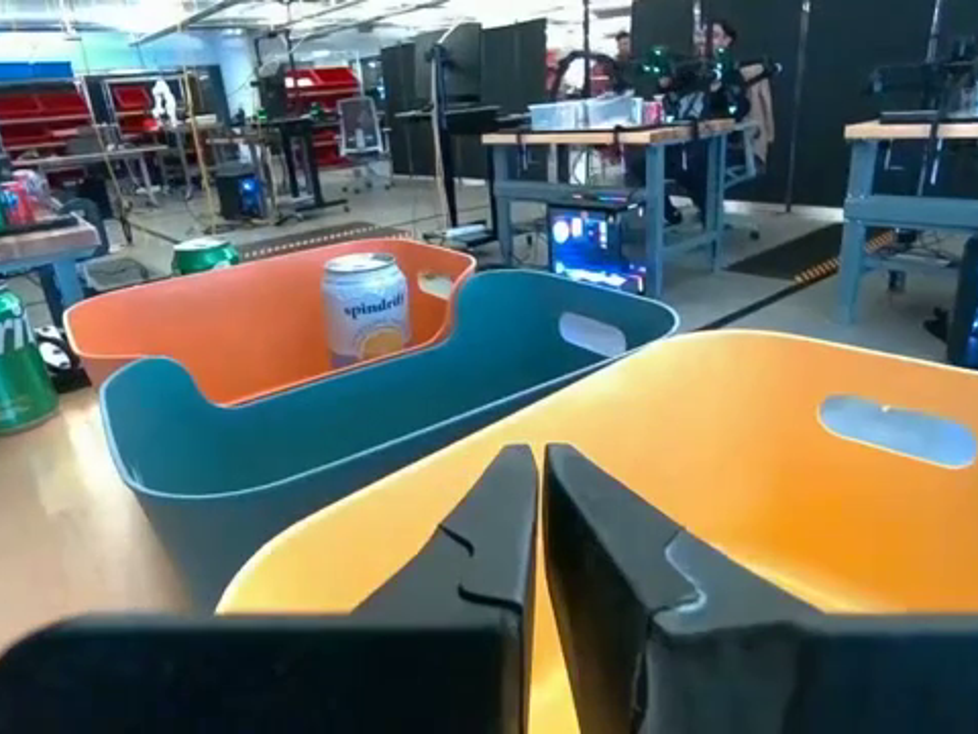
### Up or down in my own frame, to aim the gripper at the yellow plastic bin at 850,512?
down

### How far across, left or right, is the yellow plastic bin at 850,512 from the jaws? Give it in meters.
right 0.14

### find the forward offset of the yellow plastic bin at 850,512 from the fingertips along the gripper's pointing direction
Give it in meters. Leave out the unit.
0.14

